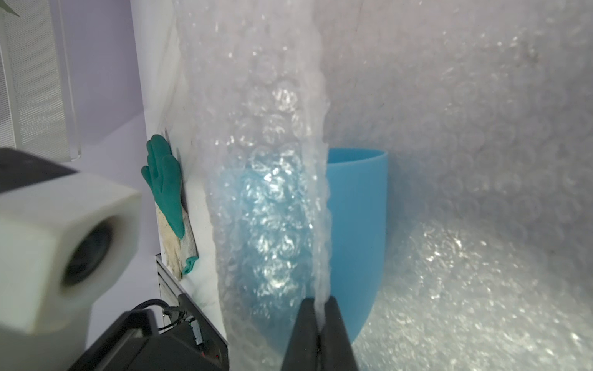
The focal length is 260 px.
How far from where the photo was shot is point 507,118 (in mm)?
98

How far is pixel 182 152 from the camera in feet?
1.41

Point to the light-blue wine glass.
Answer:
(354, 226)

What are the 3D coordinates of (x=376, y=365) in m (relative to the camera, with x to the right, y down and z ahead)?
(0.053, 0.108, 0.174)

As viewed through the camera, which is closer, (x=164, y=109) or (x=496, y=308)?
(x=496, y=308)

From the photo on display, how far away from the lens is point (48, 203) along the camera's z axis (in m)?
0.08

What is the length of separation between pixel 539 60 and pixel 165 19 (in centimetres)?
48.5

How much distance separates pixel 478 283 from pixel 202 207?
0.35 m

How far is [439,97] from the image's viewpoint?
11.6cm

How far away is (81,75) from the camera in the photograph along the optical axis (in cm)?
57.4

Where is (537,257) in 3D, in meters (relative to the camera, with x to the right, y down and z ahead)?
(0.097, 0.027, 0.098)

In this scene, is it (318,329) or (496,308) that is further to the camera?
(496,308)

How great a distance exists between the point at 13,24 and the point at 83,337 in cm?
53.1

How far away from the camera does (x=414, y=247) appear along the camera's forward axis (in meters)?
0.14

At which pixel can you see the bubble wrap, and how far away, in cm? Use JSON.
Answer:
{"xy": [511, 99], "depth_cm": 9.5}

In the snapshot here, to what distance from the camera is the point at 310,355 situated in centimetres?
7.1

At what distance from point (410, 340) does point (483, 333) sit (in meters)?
0.04

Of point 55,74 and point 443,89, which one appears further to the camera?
point 55,74

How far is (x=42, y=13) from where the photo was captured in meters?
0.44
